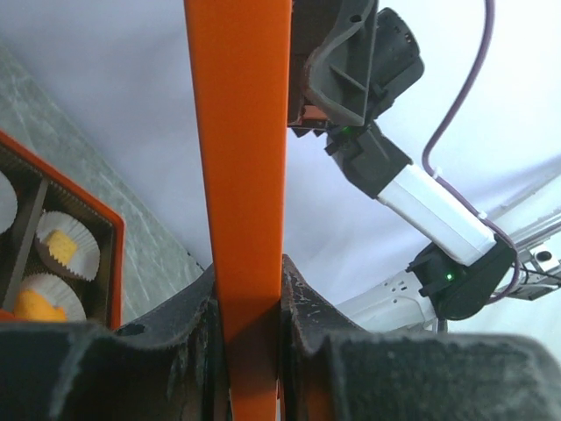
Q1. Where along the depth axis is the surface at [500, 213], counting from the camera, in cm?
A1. 89 centimetres

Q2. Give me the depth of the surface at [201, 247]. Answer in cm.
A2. 80 centimetres

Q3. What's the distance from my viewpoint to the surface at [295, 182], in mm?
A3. 758 millimetres

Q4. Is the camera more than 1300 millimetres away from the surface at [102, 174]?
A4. No

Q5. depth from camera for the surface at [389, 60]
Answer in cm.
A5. 34 centimetres

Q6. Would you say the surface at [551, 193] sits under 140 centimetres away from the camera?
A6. Yes

